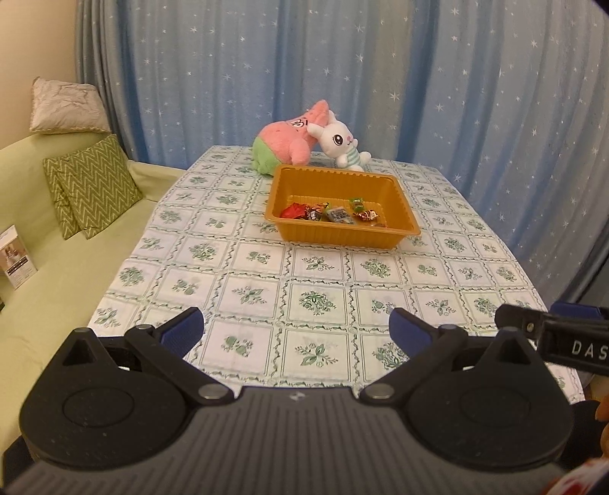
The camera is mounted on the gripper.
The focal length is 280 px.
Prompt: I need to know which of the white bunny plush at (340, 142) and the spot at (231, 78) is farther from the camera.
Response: the spot at (231, 78)

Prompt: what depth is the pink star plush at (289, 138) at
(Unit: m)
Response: 0.667 metres

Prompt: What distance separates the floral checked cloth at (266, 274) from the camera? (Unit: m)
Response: 0.452 metres

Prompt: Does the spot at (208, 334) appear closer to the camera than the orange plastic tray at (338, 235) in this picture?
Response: yep

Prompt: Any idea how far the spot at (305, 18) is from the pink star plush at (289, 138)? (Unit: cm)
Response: 52.7 centimetres

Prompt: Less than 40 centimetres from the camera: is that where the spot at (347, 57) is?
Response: nope

